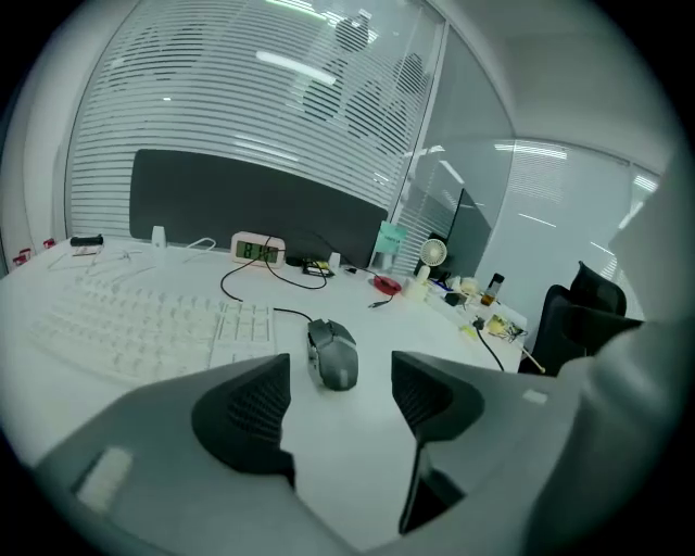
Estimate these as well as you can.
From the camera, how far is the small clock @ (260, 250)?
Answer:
Approx. 385 mm.
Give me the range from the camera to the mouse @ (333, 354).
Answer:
Approx. 180 mm.
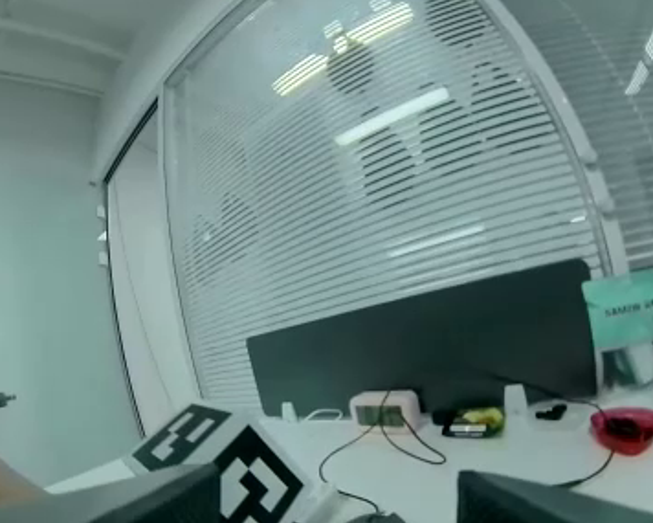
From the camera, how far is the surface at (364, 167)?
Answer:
Approx. 673 mm.
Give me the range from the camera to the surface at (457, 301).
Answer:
Approx. 457 mm.
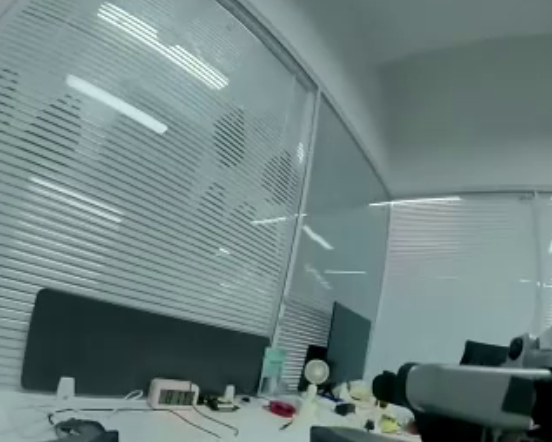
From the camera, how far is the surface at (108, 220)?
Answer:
Approx. 600 mm.
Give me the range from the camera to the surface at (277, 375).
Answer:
Approx. 924 mm.
